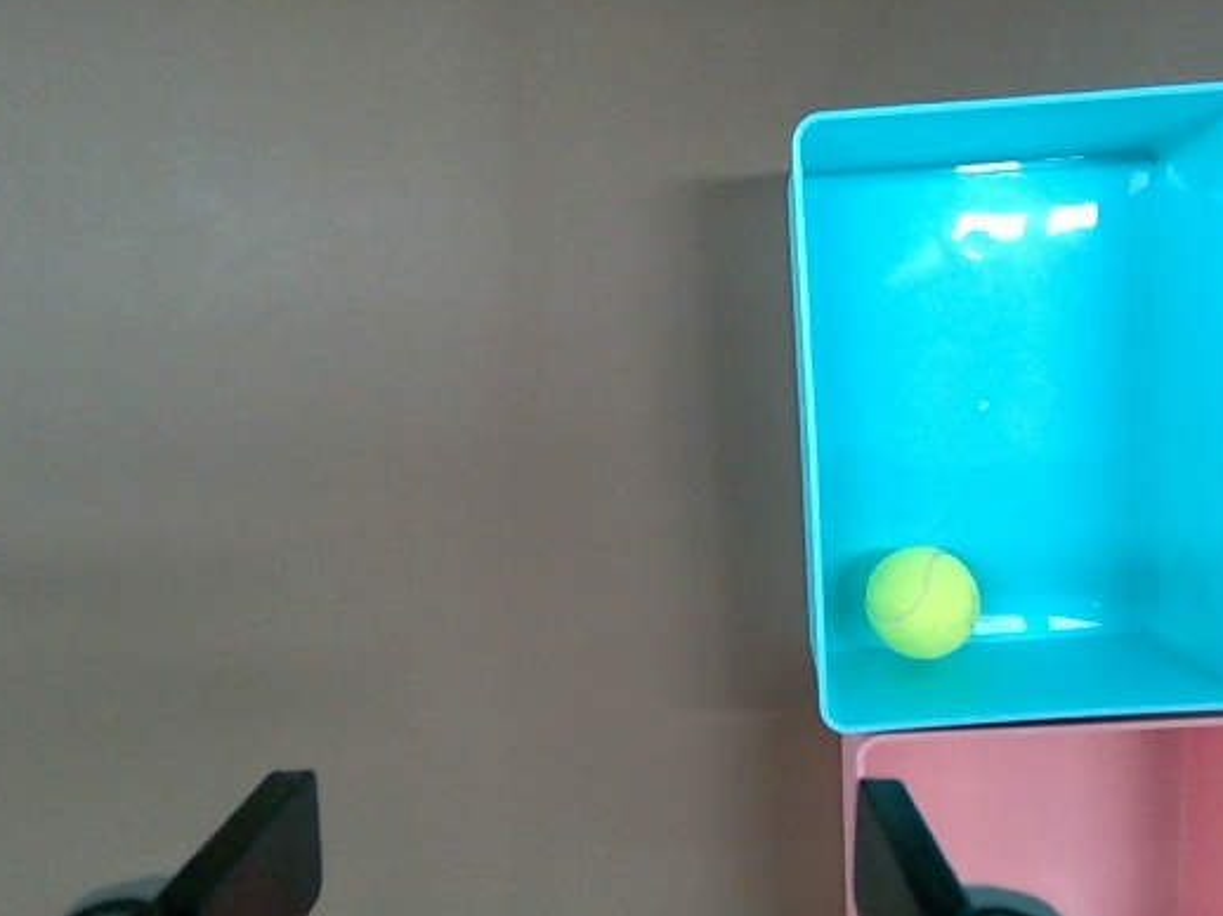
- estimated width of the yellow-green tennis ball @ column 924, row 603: 66 millimeters
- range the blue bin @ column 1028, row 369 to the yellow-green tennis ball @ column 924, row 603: 161 millimeters
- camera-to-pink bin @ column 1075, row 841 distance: 595 millimeters
